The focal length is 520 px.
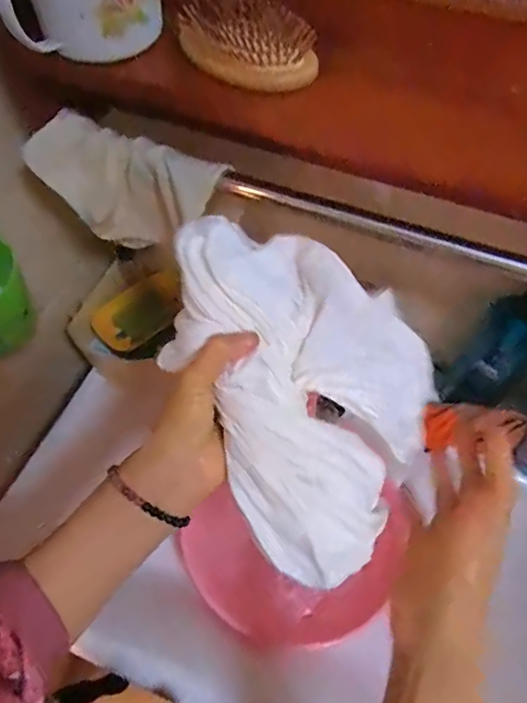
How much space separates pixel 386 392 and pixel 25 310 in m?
0.343

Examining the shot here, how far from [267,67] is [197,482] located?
11.28 inches

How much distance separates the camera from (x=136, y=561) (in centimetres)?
34.4

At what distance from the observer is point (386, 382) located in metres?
0.365

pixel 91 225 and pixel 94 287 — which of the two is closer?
pixel 91 225

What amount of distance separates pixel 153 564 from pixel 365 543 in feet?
1.307

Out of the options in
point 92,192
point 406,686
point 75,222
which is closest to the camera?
point 406,686

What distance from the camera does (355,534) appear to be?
329 mm

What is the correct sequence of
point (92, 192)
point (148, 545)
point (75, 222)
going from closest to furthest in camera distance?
1. point (148, 545)
2. point (92, 192)
3. point (75, 222)

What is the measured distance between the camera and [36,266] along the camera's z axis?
1.841 ft

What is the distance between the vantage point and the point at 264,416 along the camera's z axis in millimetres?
335

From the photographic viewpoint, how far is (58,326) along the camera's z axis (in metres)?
0.636

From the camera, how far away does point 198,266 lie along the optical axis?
36.3cm

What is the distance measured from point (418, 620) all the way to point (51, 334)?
51.3 cm

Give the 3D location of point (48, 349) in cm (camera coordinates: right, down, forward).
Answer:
(-26.7, -0.3, 64.7)

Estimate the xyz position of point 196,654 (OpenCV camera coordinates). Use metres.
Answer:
(-0.079, 0.354, 0.608)

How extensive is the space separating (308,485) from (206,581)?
386mm

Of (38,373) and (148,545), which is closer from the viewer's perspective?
(148,545)

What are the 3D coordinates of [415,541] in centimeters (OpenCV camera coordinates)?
(11.1, 13.9, 38.2)

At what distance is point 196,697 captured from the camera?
22.97 inches

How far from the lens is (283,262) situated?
0.371m

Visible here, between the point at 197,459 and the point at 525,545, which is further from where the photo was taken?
the point at 525,545

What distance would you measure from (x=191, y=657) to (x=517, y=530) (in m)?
0.400
